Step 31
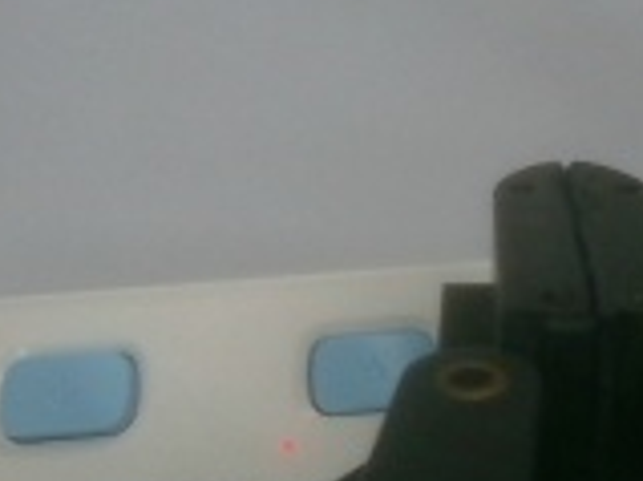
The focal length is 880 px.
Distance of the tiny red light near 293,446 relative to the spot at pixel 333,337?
Just about 16 mm.
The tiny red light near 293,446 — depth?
I'd estimate 126 mm.
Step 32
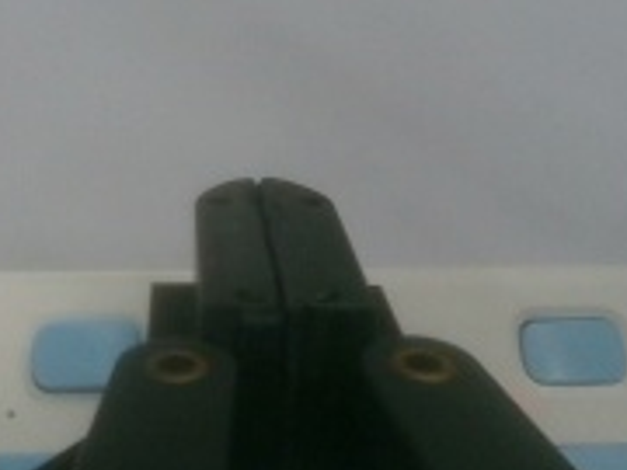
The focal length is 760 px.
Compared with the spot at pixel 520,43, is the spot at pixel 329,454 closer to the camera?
yep
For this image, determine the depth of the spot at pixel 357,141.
Roughly 185 mm from the viewpoint.
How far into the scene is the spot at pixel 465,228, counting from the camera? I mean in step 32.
Around 182 mm.
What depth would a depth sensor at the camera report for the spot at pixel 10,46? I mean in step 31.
Around 192 mm.
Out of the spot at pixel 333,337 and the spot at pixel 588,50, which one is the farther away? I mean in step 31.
The spot at pixel 588,50, I'd say.
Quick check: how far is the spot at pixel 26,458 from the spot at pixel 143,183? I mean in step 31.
Close to 62 mm.
